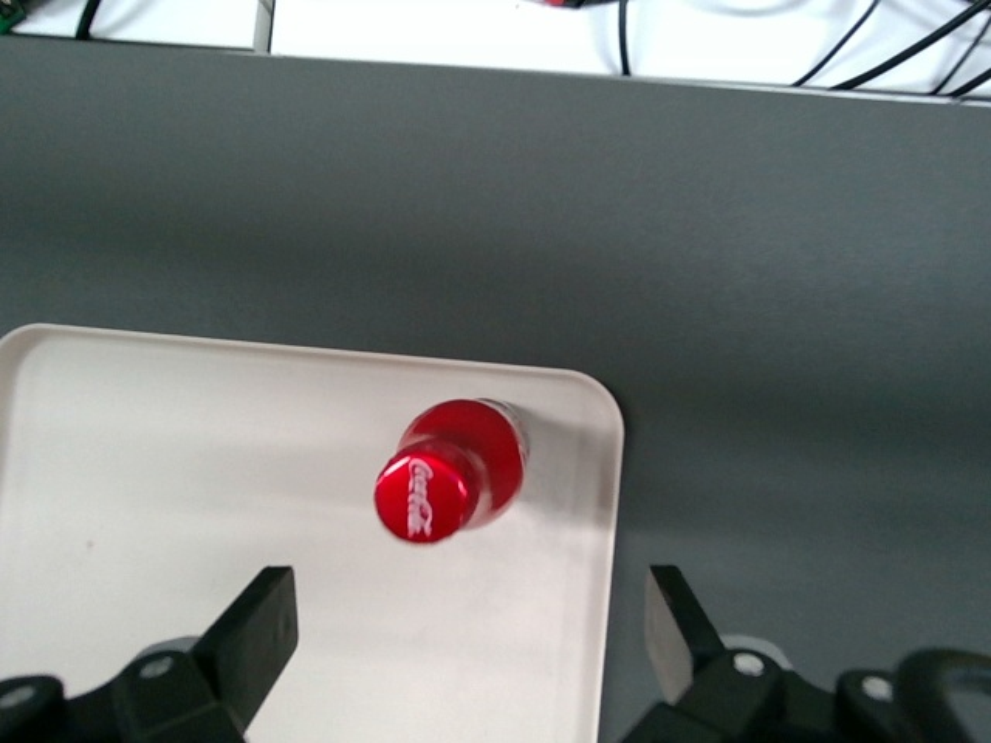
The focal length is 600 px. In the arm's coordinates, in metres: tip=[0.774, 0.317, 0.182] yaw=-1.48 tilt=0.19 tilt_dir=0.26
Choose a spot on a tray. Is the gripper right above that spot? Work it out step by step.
Tray: pixel (174, 465)
Going straight down, the gripper lands at: (483, 529)
Error right in the picture ≈ -0.192 m
Error up in the picture ≈ 0.015 m
Picture right, in the arm's axes = (cos(yaw), sin(yaw)) = (cos(-1.48), sin(-1.48)) = (0.091, -0.996)
Picture up, in the arm's axes = (-sin(yaw), cos(yaw)) = (0.996, 0.091)
Move = error right × picture right + error up × picture up = -0.192 × (0.091, -0.996) + 0.015 × (0.996, 0.091) = (-0.003, 0.193) m
New position = tip + move = (0.774, 0.317) + (-0.003, 0.193) = (0.771, 0.510) m
Distance to move = √((-0.003)² + 0.193²) = 0.193 m
Lined up (within 0.02 m)? 0.193 ≥ 0.02, so no
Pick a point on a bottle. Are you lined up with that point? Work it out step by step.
Bottle: pixel (452, 475)
Going straight down, the gripper lands at: (483, 529)
Error right in the picture ≈ -0.005 m
Error up in the picture ≈ 0.026 m
Picture right, in the arm's axes = (cos(yaw), sin(yaw)) = (cos(-1.48), sin(-1.48)) = (0.091, -0.996)
Picture up, in the arm's axes = (-sin(yaw), cos(yaw)) = (0.996, 0.091)
Move = error right × picture right + error up × picture up = -0.005 × (0.091, -0.996) + 0.026 × (0.996, 0.091) = (0.025, 0.007) m
New position = tip + move = (0.774, 0.317) + (0.025, 0.007) = (0.799, 0.324) m
Distance to move = √(0.025² + 0.007²) = 0.026 m
Lined up (within 0.02 m)? 0.026 ≥ 0.02, so no
